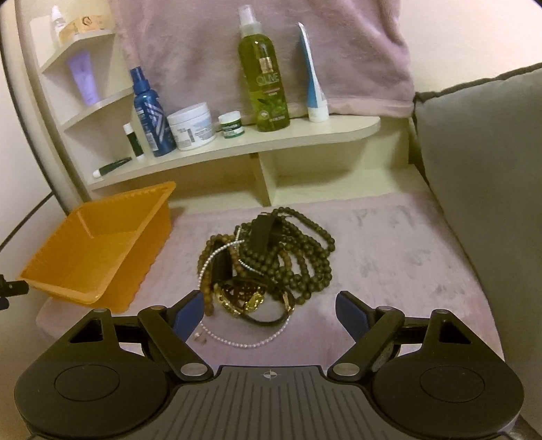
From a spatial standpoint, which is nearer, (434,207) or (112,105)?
(434,207)

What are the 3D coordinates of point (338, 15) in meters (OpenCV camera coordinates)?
(0.089, -0.273, 0.255)

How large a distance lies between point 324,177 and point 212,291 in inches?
10.28

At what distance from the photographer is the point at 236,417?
0.129 ft

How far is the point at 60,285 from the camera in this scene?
0.339 m

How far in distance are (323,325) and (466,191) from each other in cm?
19.8

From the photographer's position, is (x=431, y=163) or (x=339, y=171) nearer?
(x=431, y=163)

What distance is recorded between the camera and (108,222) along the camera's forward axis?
1.346ft

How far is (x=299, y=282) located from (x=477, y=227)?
7.44 inches

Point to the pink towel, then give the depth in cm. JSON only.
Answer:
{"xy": [270, 34], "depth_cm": 29.3}

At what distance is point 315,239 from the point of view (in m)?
0.296

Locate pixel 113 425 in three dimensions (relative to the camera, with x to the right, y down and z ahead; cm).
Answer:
(-3.0, 3.9, 3.1)

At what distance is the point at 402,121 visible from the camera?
349 millimetres

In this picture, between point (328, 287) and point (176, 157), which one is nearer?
point (328, 287)

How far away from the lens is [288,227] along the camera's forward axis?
30.8cm

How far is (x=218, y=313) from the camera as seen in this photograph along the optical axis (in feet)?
0.790

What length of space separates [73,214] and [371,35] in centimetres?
59.0

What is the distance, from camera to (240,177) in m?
0.463

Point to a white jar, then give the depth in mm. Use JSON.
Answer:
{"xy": [192, 126], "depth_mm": 344}
